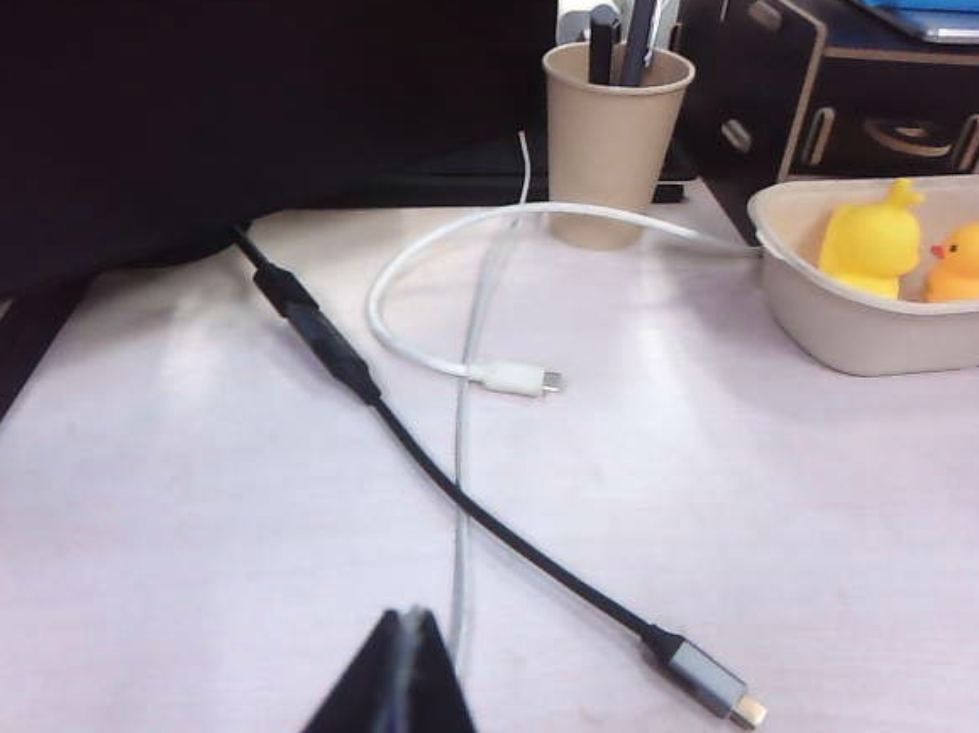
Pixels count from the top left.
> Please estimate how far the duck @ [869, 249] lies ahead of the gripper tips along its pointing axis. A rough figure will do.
26cm.
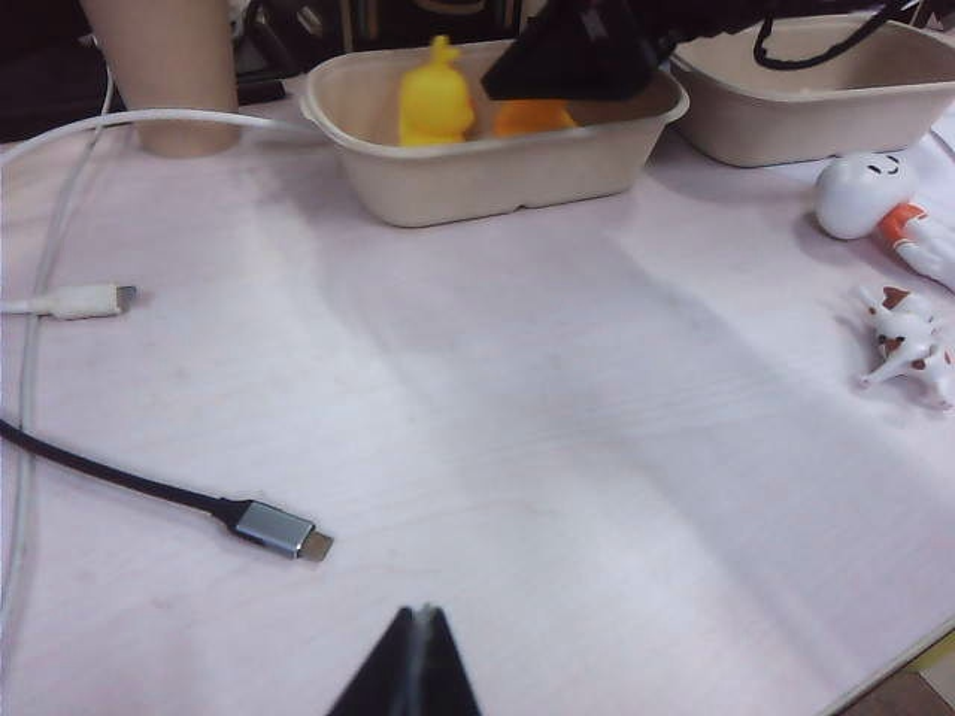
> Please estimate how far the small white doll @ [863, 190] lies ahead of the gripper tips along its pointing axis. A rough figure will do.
25cm.
